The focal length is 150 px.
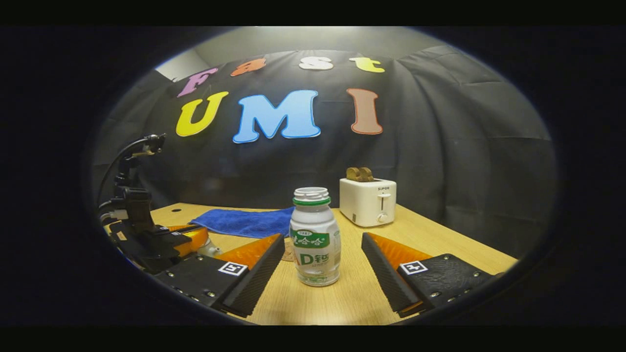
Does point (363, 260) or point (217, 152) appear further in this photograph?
point (217, 152)

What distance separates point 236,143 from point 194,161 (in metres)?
0.298

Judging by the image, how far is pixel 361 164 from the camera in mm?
578

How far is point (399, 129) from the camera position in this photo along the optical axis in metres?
0.533

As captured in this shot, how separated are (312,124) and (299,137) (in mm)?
79

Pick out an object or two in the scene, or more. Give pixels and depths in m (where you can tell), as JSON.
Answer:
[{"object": "round coaster", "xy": [288, 253]}, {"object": "white toaster", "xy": [367, 201], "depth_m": 0.386}, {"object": "folded blue towel", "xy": [245, 222], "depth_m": 0.369}, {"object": "water bottle", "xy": [315, 237]}]

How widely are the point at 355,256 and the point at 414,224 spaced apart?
10.02 inches

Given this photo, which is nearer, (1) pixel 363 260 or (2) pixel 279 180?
(1) pixel 363 260

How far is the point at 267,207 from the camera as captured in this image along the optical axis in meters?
0.610

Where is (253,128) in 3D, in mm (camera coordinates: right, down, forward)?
(-251, -281, 530)

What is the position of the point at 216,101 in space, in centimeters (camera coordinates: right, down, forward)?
(-52.1, -52.6, 49.8)

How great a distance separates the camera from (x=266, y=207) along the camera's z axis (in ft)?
2.001

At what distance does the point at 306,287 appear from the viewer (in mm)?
173

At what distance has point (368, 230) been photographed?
1.232 ft

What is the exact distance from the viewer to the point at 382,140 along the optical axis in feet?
1.808

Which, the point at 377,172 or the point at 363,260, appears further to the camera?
the point at 377,172

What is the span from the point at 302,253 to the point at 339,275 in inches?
3.57

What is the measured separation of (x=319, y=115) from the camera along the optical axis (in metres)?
0.526
